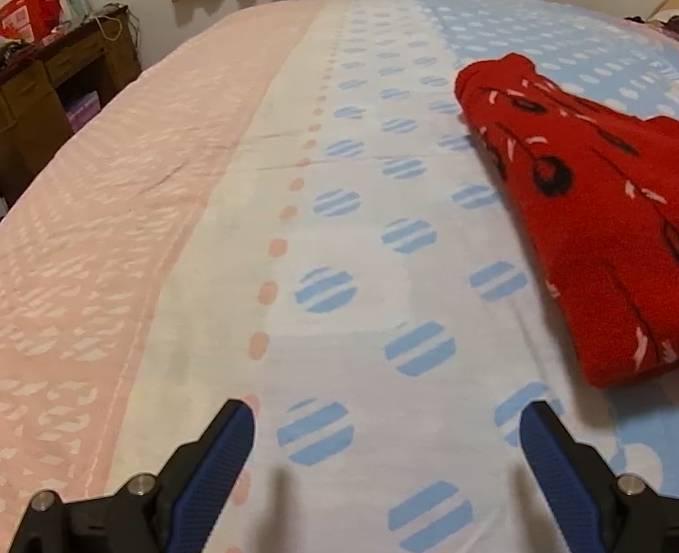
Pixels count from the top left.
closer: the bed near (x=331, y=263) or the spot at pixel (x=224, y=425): the spot at pixel (x=224, y=425)
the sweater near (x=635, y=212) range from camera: 0.134 metres
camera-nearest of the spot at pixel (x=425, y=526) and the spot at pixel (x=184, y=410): the spot at pixel (x=425, y=526)
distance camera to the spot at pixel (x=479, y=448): 0.126 metres
